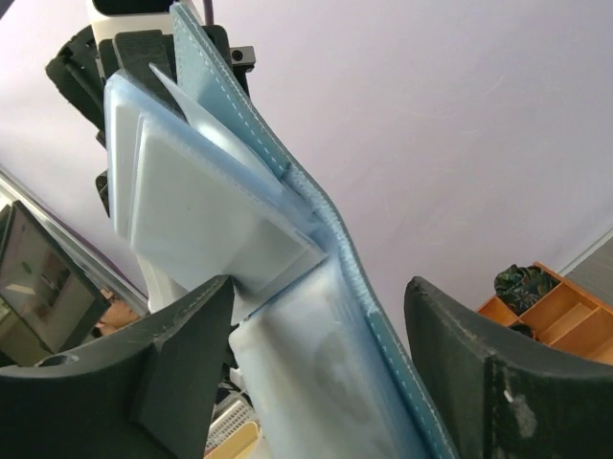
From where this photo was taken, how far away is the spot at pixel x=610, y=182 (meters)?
0.708 meters
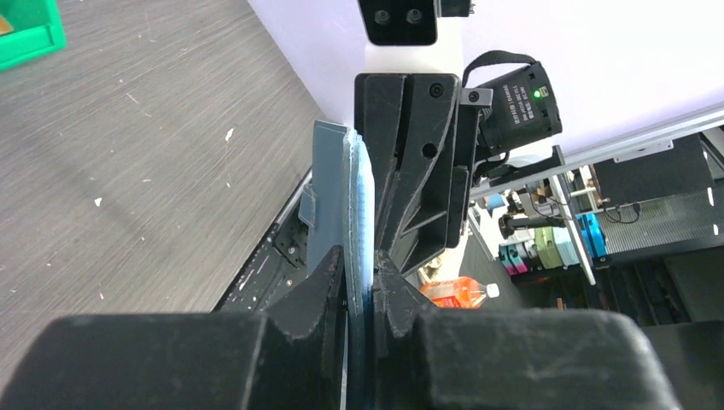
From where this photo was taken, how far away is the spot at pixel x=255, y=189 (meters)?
0.614 meters
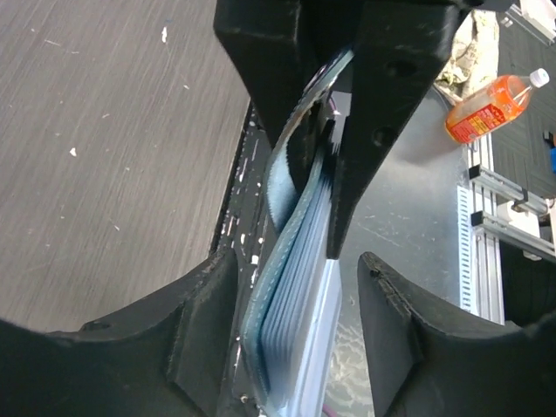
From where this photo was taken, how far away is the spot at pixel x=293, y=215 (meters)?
0.121 meters
